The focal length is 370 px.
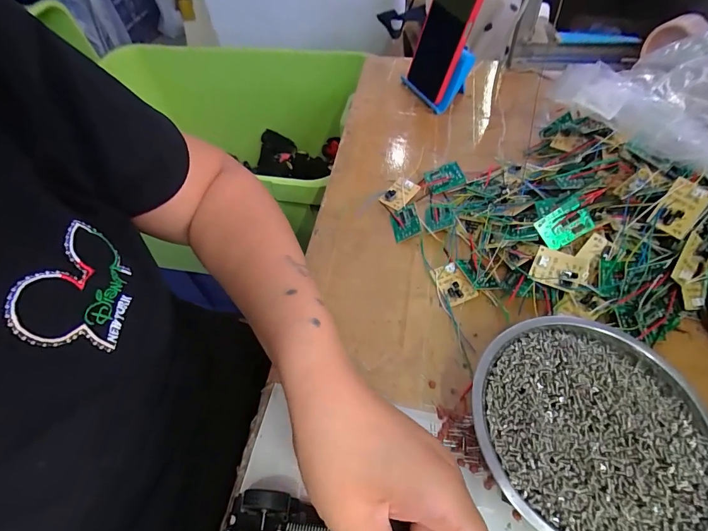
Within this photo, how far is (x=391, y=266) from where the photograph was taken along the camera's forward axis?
1.188ft

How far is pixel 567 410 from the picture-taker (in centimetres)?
24.0

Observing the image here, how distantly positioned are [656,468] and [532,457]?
0.067 meters

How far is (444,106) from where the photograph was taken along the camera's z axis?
49.7 cm

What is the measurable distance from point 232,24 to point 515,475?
117.6cm

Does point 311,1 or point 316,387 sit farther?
point 311,1

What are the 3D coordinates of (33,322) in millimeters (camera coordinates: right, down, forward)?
(-144, 25, 168)

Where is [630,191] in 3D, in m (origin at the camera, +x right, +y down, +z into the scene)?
(0.239, -0.064, 0.322)

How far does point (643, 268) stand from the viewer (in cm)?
29.3

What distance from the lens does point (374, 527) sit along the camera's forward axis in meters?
0.166

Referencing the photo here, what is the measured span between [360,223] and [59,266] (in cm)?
26.6

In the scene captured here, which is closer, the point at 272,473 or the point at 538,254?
the point at 272,473

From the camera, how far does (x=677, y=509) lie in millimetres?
206

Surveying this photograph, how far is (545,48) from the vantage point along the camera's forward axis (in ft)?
1.766

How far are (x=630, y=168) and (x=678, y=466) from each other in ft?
0.803

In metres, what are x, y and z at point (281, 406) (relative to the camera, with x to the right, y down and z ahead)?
(-0.056, 0.109, 0.287)

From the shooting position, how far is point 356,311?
0.336 meters

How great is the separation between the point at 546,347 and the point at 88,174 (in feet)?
1.019

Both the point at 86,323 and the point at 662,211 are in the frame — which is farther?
the point at 662,211

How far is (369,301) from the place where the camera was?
34.3 cm

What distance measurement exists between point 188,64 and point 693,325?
3.337ft

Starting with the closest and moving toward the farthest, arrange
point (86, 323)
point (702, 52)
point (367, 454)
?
1. point (367, 454)
2. point (86, 323)
3. point (702, 52)

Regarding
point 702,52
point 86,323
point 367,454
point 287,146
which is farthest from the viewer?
point 287,146
